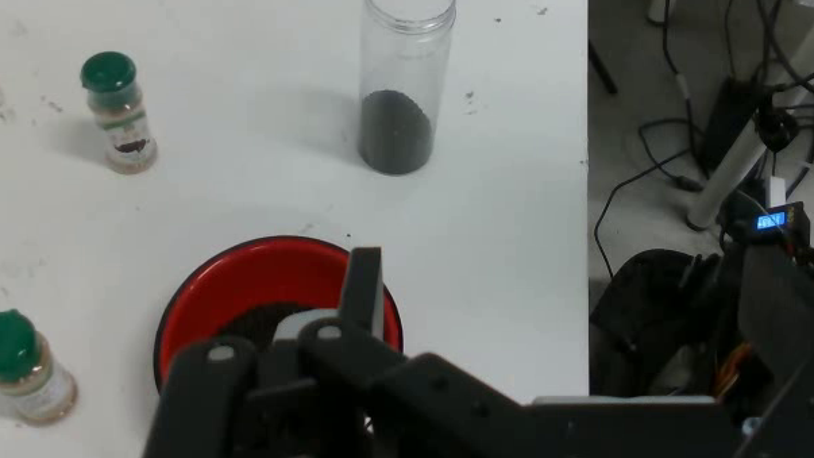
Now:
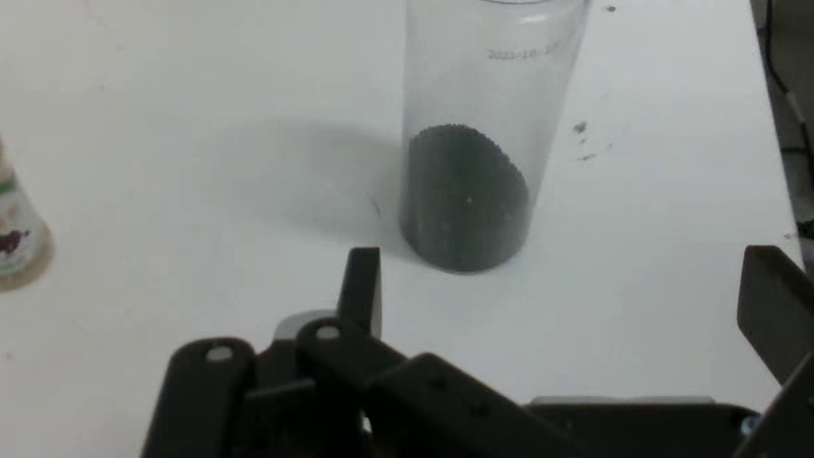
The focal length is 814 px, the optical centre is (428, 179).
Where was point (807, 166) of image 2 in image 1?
[688, 133]
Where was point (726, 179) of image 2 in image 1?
[553, 128]
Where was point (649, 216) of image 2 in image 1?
[504, 148]
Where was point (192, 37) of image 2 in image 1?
[232, 29]
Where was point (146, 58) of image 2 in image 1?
[204, 42]
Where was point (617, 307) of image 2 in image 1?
[479, 197]
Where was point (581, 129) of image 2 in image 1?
[470, 95]
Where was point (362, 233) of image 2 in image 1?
[335, 150]
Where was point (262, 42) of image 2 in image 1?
[276, 34]
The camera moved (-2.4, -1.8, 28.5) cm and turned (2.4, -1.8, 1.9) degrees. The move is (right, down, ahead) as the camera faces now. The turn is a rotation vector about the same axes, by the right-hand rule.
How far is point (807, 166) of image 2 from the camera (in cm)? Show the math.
In image 1: (688, 133)
Lens distortion: small
Without the rotation = (688, 133) rotated by (-2.4, 1.8, -1.9) degrees = (715, 158)
Shift in x = 715 - 807 = -92 px
Pixels from centre = 715 - 428 = 287 px
Depth = (focal length * move right - pixels from centre * move ahead) / shift = (814 * (-2.4) - 287 * 28.5) / (-92) = (-1953.6 - 8179.5) / (-92) = -10133.1 / (-92) = 110.1 cm
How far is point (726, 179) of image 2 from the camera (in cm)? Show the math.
In image 1: (553, 128)
Lens distortion: small
Without the rotation = (553, 128) rotated by (-2.4, 1.8, -1.9) degrees = (578, 157)
Shift in x = 578 - 726 = -148 px
Pixels from centre = 578 - 428 = 150 px
Depth = (focal length * move right - pixels from centre * move ahead) / shift = (814 * (-2.4) - 150 * 28.5) / (-148) = (-1953.6 - 4275) / (-148) = -6228.6 / (-148) = 42.1 cm
